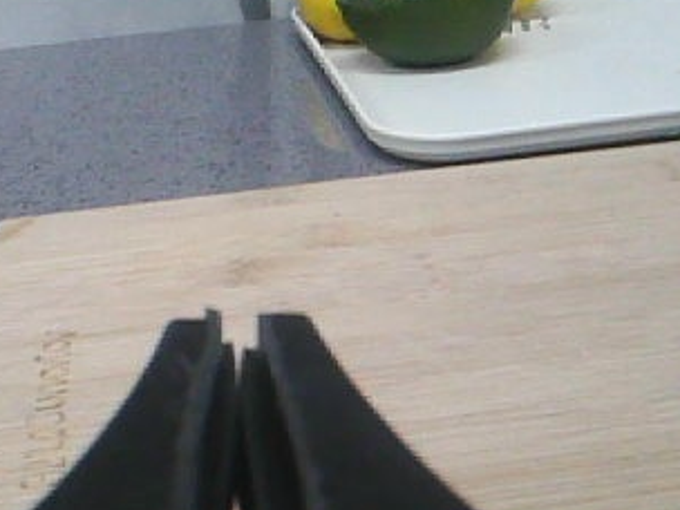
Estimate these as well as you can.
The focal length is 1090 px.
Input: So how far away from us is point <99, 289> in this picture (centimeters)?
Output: 32.4 centimeters
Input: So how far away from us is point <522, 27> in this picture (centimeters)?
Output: 61.5 centimeters
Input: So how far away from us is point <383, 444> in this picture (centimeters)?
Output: 9.1 centimeters
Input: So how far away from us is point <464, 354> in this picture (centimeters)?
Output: 28.5 centimeters
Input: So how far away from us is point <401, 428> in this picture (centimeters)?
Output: 25.8 centimeters
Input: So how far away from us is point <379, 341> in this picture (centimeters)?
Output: 29.2 centimeters
